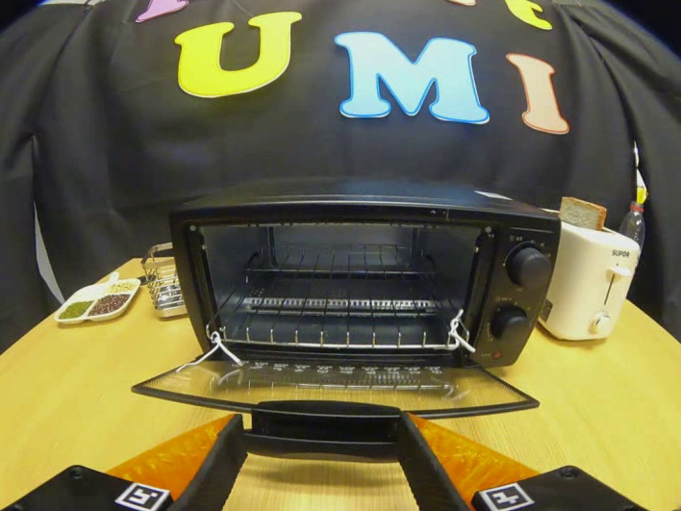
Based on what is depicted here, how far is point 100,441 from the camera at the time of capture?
16.2cm

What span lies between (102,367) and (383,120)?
69.7cm

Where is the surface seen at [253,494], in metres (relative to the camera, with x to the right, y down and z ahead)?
(-0.060, 0.188, 0.146)

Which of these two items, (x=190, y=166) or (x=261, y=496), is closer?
(x=261, y=496)

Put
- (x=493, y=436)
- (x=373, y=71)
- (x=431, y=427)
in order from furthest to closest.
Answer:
(x=373, y=71) → (x=493, y=436) → (x=431, y=427)

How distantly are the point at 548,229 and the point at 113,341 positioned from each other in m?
0.509

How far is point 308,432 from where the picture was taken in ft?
0.448

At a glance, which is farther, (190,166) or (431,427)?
(190,166)

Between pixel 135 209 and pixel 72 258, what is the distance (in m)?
0.277

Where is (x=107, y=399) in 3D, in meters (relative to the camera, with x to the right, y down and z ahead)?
(-0.242, 0.161, 0.215)

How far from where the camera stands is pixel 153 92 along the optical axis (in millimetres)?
534

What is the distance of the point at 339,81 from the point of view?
0.570m

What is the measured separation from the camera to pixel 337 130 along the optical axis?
0.607 meters

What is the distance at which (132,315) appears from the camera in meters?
0.379

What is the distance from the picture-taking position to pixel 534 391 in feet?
0.779

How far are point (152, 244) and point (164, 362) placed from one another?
47.7 centimetres

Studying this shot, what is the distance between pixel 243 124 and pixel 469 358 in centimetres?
63.5

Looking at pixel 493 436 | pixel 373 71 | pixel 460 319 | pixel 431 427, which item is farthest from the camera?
pixel 373 71

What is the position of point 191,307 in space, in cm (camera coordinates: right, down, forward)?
(-12.2, 4.6, 23.0)

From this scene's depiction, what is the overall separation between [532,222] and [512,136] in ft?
1.880

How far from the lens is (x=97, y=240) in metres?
0.623

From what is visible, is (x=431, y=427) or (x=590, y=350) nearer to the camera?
(x=431, y=427)

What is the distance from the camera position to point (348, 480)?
6.42 inches
